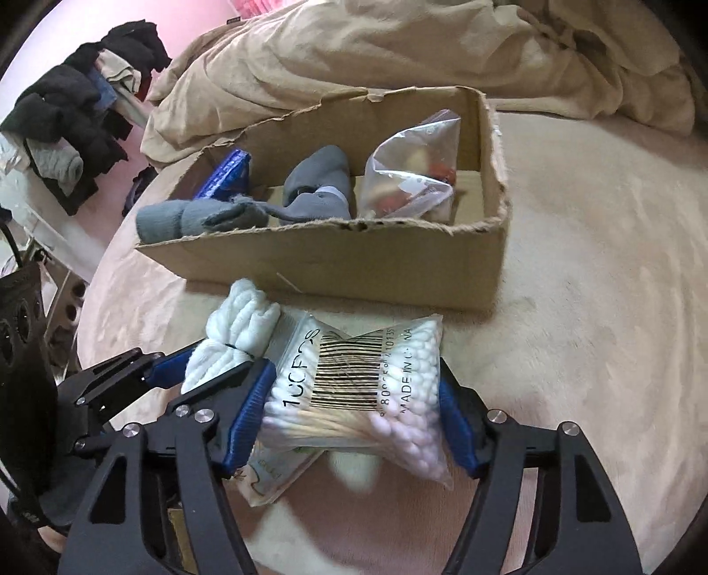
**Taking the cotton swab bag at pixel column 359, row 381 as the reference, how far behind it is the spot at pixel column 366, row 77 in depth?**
14.9 cm.

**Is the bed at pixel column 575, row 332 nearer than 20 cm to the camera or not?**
Yes.

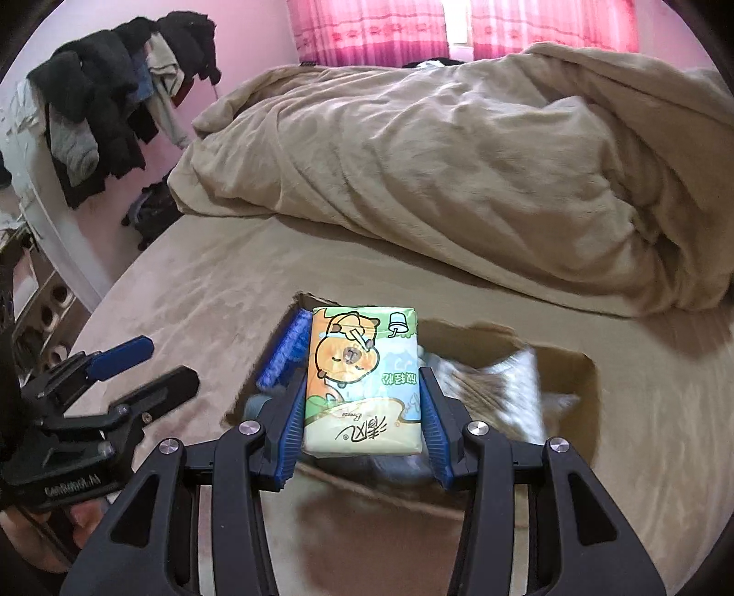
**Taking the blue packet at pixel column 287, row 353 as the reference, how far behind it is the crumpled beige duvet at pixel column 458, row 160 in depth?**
5.9 cm.

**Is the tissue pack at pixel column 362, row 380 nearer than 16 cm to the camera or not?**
Yes.

